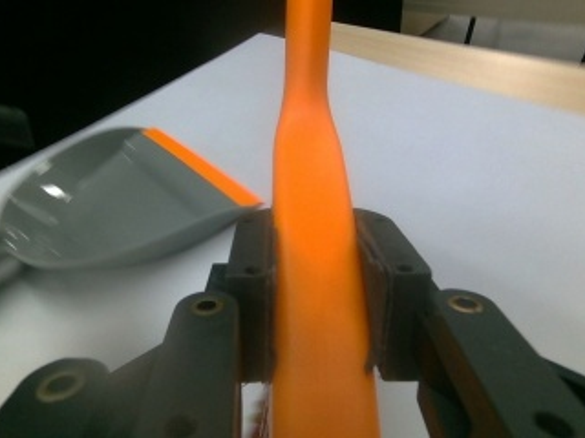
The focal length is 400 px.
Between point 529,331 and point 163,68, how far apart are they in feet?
2.660

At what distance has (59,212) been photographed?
0.308 metres

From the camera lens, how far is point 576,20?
1.134 metres

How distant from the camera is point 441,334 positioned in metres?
0.066

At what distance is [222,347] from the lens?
59mm

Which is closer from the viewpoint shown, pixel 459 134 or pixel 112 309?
pixel 112 309

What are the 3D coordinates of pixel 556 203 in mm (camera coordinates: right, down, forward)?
(149, -9, 230)

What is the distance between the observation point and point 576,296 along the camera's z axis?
0.624ft

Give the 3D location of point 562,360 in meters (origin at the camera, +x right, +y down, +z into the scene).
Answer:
(0.114, 0.060, 0.172)

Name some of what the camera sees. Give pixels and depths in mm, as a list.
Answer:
- handle [309, 137]: 102 mm
- dustpan [97, 210]: 310 mm

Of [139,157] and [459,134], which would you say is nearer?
[459,134]

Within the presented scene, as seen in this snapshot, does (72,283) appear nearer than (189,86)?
Yes

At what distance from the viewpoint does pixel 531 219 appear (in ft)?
0.739

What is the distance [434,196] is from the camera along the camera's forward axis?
0.252m

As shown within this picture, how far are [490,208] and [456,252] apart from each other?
0.130ft

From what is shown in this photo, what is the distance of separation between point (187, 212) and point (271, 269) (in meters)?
0.216

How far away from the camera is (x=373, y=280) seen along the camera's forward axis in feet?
0.267

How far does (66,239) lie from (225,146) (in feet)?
0.477
